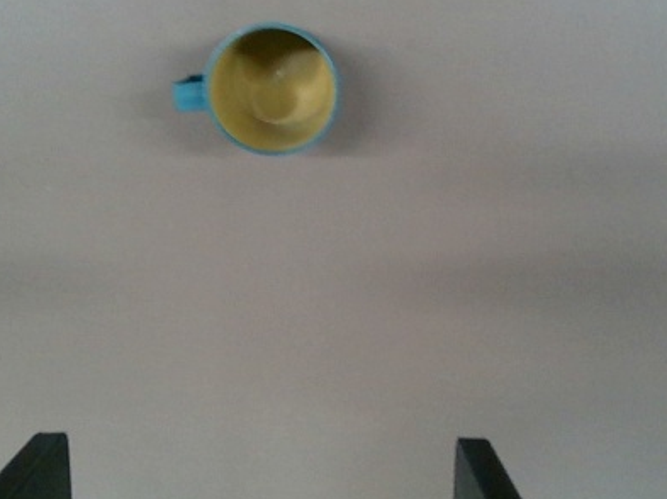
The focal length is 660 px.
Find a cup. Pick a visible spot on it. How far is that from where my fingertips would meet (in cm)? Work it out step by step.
Where the fingertips would meet: at (268, 452), depth ≈ 16.4 cm
Cup: at (269, 89), depth ≈ 49.5 cm
Ahead = object depth − fingertip depth = 49.5 − 16.4 = 33.1 cm
Right of the fingertips ≈ -2.1 cm
Down from the fingertips ≈ -15.3 cm
Total distance = √(ahead² + right² + down²) = √(33.1² + (-2.1)² + (-15.3)²) = 36.5 cm
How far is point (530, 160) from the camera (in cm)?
51.2
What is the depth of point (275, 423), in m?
0.58
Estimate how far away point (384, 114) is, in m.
0.50
